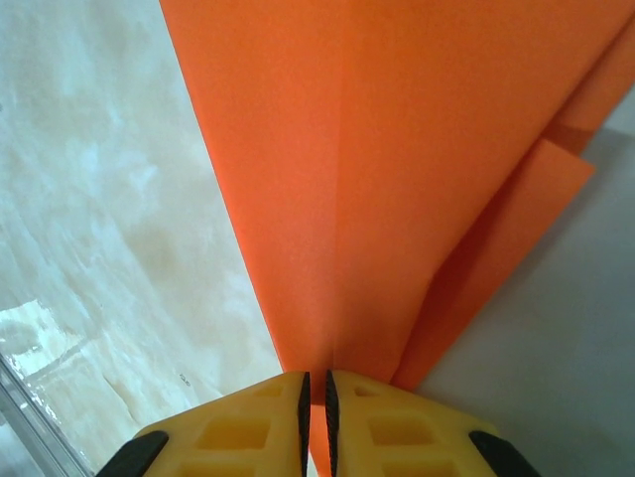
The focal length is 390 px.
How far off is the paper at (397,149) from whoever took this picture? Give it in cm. About 6.7 cm.
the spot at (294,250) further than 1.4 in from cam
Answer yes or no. Yes.
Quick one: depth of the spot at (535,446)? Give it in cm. About 7.0 cm.
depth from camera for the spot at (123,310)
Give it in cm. About 14.5 cm.
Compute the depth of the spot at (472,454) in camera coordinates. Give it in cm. About 5.8 cm.
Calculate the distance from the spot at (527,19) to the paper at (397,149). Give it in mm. About 25 mm.
